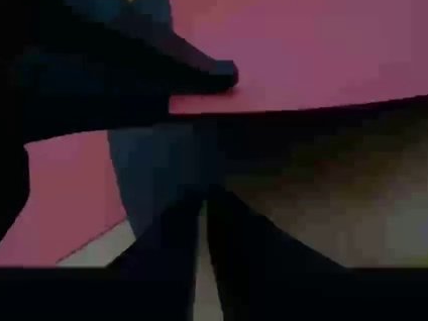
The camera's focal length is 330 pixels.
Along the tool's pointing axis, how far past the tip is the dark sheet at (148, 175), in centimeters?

approx. 7.9 cm

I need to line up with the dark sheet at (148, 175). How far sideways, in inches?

0.9 in left

